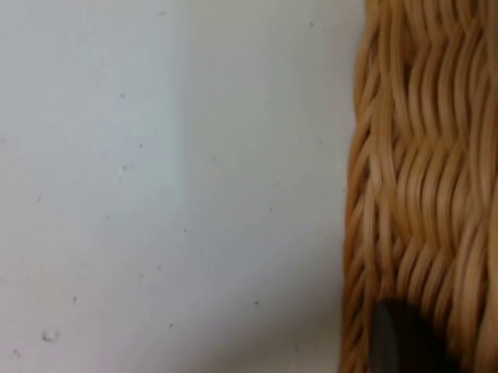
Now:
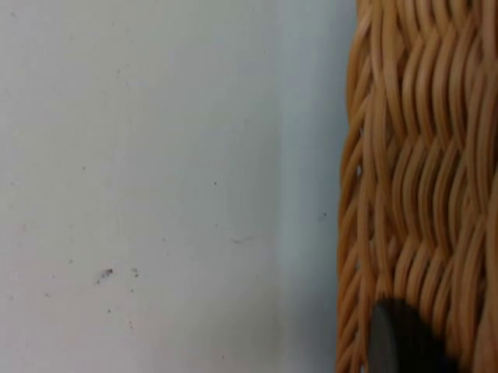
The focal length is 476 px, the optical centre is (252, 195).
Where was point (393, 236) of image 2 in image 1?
moved
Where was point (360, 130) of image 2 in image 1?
moved
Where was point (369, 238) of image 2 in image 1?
moved
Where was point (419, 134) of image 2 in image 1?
moved
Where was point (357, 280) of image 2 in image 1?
moved
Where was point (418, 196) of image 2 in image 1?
moved
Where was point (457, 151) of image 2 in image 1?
moved
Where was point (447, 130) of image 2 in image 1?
moved
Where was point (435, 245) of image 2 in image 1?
moved
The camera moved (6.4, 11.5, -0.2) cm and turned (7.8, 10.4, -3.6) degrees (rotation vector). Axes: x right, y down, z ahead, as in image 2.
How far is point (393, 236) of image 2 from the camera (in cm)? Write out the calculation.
In image 1: it moved, so can't triangulate
Depth by eye ≈ 12.8 cm
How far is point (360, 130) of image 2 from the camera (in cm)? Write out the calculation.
In image 1: it moved, so can't triangulate
Depth by eye ≈ 13.2 cm
